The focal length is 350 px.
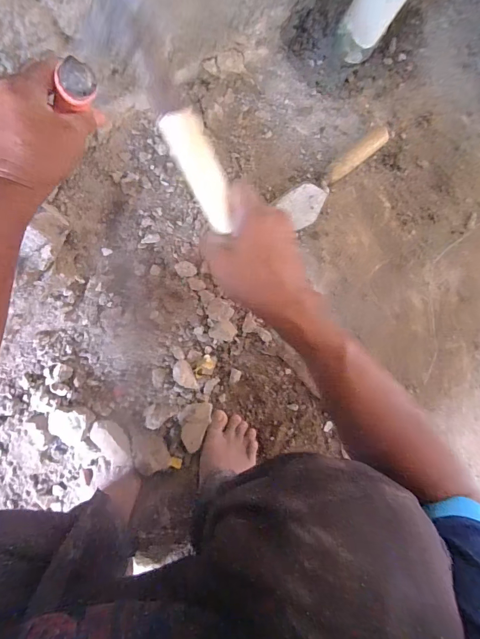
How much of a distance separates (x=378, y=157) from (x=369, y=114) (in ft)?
0.233

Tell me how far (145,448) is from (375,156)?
62.7cm

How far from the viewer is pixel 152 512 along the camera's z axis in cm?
56.9

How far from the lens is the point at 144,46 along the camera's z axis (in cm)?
39.8

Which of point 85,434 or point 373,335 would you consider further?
point 373,335

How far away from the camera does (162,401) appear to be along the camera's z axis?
1.943 feet

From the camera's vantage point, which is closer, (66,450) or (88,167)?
(88,167)

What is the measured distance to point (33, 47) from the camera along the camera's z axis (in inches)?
13.00

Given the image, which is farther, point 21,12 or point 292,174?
point 292,174

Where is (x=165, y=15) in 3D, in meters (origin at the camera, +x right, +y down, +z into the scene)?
(-0.080, -0.328, 0.375)

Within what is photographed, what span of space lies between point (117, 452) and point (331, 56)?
70.7cm

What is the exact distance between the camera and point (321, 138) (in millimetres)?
577

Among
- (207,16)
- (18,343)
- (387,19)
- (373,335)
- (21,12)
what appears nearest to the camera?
(21,12)

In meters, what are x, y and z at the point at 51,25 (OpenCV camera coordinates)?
(-0.174, -0.272, 0.322)

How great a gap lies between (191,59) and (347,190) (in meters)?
0.305

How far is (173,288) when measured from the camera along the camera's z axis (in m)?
0.573

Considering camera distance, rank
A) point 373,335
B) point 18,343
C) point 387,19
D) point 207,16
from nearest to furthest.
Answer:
point 207,16 < point 387,19 < point 18,343 < point 373,335

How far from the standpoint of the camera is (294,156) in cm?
57.3

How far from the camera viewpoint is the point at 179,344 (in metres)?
0.588

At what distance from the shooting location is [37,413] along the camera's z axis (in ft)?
1.894

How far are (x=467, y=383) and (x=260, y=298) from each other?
55.8 cm

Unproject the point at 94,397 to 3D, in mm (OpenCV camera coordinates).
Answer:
(-244, 130, 583)

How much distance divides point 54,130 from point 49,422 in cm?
42.2
